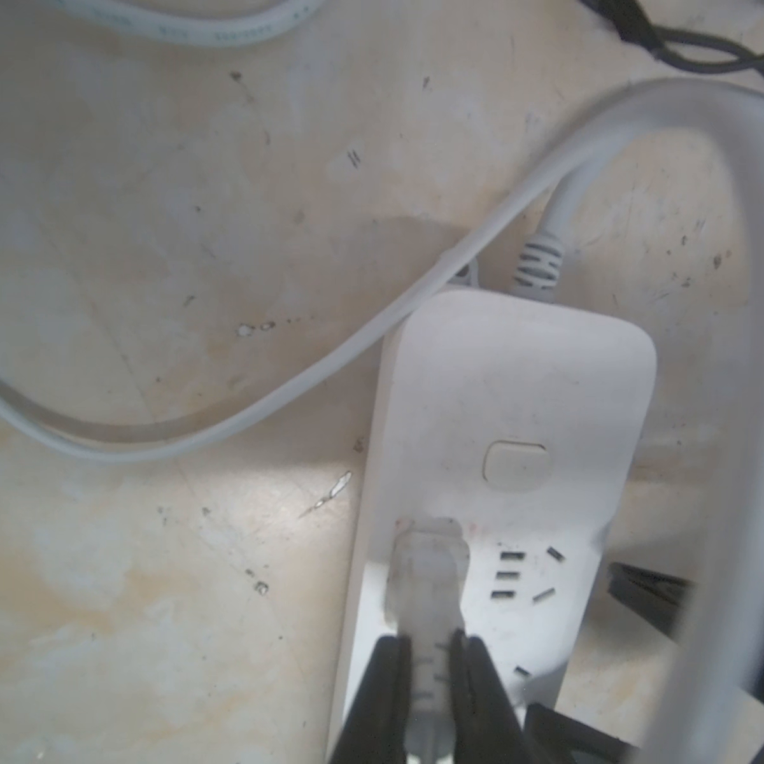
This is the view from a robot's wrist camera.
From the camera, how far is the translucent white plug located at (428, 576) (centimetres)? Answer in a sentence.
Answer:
Measured from the camera, the translucent white plug located at (428, 576) is 9.7 centimetres away.
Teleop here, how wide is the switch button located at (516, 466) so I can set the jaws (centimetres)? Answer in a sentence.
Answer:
Width-wise, the switch button located at (516, 466) comes in at 1.2 centimetres.
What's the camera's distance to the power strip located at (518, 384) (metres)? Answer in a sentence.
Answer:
From where the picture was taken, the power strip located at (518, 384) is about 0.101 metres away.
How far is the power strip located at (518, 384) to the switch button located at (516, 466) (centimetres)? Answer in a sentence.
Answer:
As the crow flies, the power strip located at (518, 384) to the switch button located at (516, 466) is 1.9 centimetres.
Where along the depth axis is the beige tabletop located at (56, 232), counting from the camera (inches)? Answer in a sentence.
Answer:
Relative to the camera, the beige tabletop located at (56, 232) sits at a depth of 3.9 inches.
